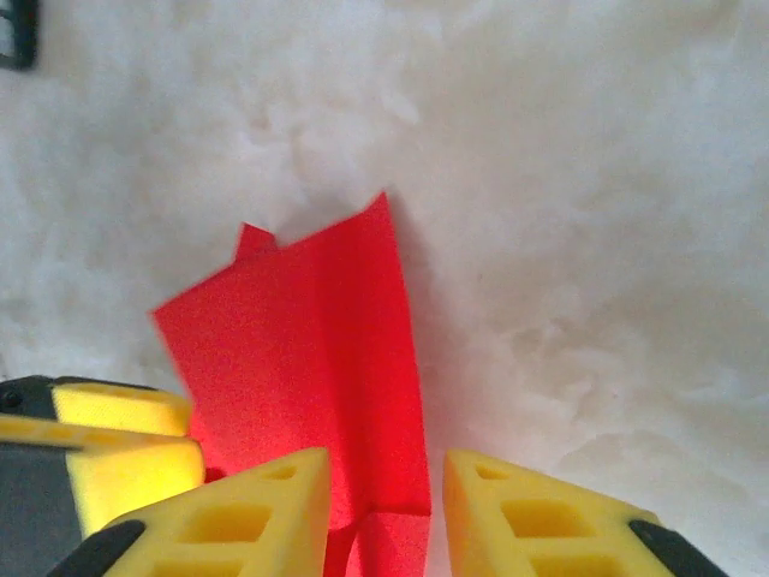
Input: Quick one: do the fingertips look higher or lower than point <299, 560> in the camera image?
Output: higher
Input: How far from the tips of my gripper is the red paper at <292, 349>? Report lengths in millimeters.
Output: 73
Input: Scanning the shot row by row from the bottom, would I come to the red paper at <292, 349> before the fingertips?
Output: no
